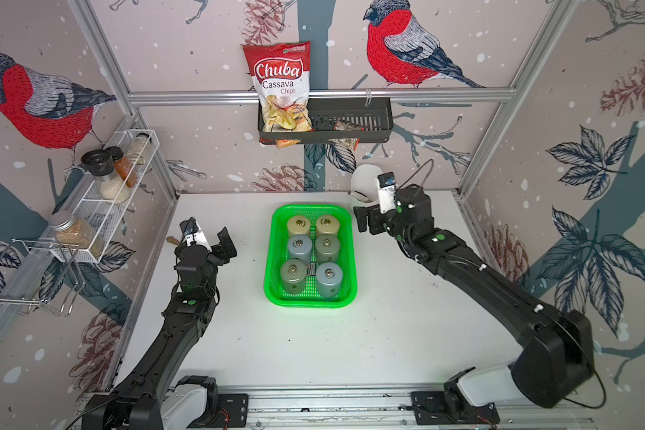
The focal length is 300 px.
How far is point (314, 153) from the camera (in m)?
1.162
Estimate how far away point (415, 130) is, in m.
1.098
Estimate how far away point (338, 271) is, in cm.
89.6
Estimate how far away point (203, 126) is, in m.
1.063
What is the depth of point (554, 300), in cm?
82.8
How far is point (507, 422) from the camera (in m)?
0.730
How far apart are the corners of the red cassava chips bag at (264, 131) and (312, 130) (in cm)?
14.1
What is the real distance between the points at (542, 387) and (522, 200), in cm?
67.8
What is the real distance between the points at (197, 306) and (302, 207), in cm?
53.3
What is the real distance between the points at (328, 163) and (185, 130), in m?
0.535
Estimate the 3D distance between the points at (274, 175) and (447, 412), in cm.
93.3
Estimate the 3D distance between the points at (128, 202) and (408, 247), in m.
0.693
